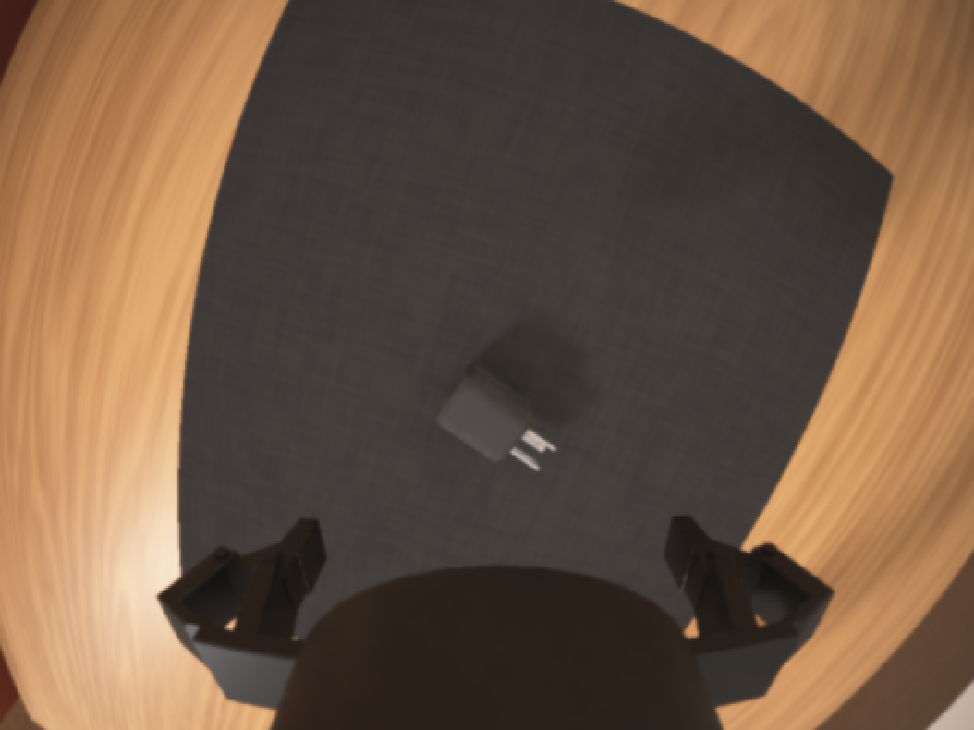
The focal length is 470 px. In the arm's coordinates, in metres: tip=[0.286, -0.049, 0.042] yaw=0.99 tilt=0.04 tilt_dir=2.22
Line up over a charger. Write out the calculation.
Charger: at (488, 416)
Going straight down, the gripper lands at: (492, 438)
Offset right in the image ≈ -0.002 m
Offset up in the image ≈ 0.010 m
Image right, in the arm's axes = (cos(yaw), sin(yaw)) = (cos(0.99), sin(0.99)) = (0.549, 0.836)
Image up, in the arm's axes = (-sin(yaw), cos(yaw)) = (-0.836, 0.549)
Move = offset right · image right + offset up · image up = -0.002 · (0.549, 0.836) + 0.010 · (-0.836, 0.549) = (-0.009, 0.004) m
Target = tip + move = (0.286, -0.049) + (-0.009, 0.004) = (0.277, -0.045) m
Distance to move = √((-0.009)² + 0.004²) = 0.010 m
Lined up before the move (within 0.02 m)? 0.010 < 0.02, so yes
